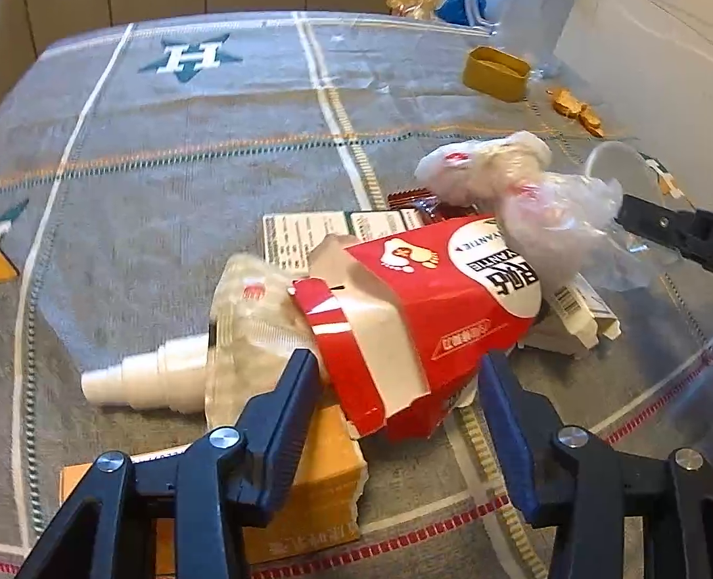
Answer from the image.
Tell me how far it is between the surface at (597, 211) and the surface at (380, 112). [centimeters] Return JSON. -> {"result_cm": 20.6}
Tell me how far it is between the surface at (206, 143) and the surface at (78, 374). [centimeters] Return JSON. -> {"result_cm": 17.3}
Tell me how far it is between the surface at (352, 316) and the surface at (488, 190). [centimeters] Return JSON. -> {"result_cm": 8.9}
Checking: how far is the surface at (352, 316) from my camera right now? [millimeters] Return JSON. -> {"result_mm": 130}
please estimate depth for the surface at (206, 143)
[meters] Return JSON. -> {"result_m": 0.253}
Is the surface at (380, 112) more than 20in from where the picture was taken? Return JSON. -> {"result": false}
